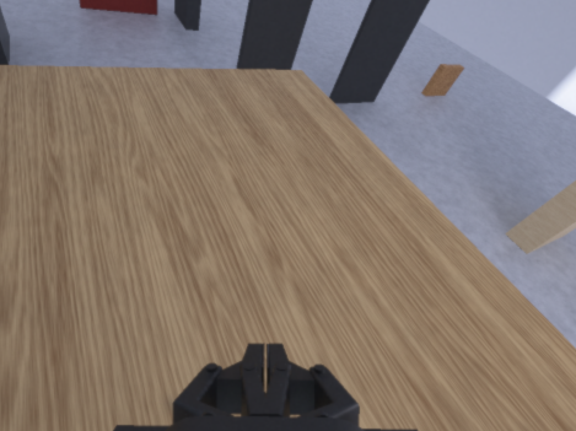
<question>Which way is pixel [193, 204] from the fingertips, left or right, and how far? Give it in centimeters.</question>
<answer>Left: 11.3 cm.</answer>
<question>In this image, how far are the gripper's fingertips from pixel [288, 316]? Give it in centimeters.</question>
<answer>26.5 cm.</answer>
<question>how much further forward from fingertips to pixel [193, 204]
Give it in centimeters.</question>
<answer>34.1 cm.</answer>
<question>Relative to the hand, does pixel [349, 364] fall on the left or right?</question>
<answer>Right.</answer>
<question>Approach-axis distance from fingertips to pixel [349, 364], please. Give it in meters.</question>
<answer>0.227 m.</answer>
